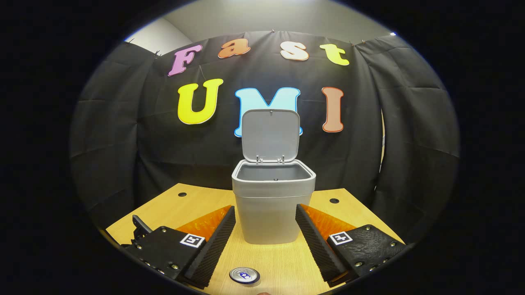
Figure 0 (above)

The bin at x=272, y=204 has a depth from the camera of 28cm.
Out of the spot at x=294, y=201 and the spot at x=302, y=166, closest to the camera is the spot at x=294, y=201.
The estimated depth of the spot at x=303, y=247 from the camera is 31cm.
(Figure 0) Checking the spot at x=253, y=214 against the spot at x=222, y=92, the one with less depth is the spot at x=253, y=214.
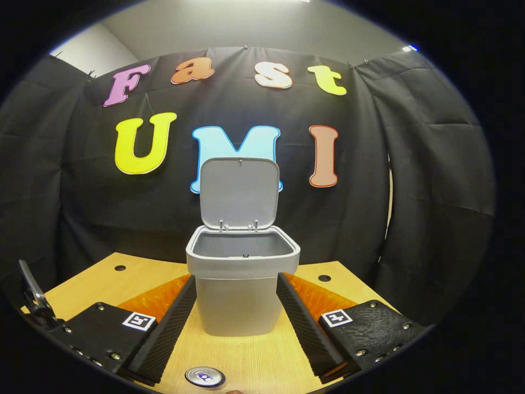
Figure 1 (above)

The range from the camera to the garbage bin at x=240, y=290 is 26cm.
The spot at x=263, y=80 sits 61cm from the camera.
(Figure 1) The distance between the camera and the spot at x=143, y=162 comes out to 56cm.
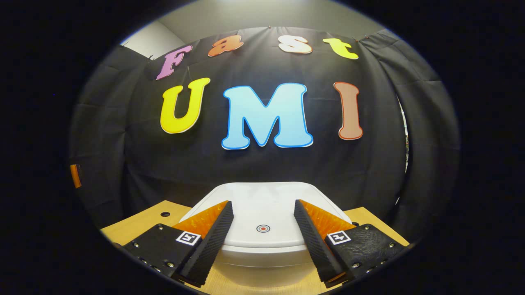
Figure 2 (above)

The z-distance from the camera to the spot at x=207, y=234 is 8cm.
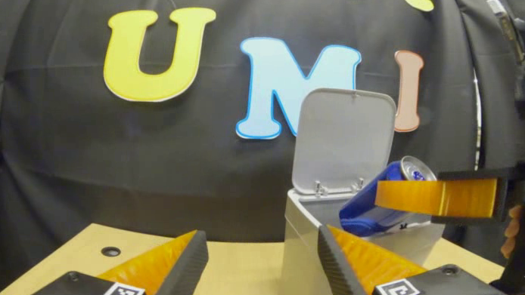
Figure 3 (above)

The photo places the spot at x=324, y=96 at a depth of 43cm.
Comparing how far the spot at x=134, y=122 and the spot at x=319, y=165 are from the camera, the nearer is the spot at x=319, y=165.
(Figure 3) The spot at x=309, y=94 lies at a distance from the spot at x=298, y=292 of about 40cm.
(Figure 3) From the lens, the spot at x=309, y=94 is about 42cm away.
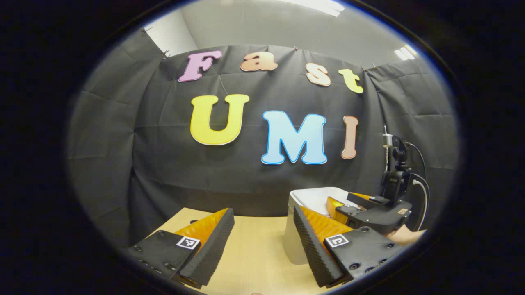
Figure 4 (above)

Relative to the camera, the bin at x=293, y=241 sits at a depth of 35cm.
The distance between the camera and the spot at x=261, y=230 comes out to 60cm.
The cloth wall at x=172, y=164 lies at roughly 75cm from the camera.
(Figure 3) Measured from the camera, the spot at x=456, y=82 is 81cm away.
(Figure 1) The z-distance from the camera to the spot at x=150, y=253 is 63cm.
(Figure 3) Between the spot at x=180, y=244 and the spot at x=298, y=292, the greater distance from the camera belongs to the spot at x=298, y=292.
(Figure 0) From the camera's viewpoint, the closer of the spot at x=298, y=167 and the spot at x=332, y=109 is the spot at x=298, y=167.
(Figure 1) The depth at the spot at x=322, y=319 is 7cm.
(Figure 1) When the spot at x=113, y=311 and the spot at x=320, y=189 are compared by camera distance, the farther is the spot at x=320, y=189.
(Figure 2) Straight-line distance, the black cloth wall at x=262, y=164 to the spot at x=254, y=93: 30cm.
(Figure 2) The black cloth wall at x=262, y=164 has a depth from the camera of 47cm.
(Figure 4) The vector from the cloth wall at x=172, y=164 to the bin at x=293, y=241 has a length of 86cm.
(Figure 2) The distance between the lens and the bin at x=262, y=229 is 12cm.
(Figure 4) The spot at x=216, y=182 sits 75cm from the camera.
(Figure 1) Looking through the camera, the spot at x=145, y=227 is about 60cm away.
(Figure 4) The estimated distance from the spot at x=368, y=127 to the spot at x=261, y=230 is 117cm.
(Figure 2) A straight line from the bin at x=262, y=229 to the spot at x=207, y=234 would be 7cm long.
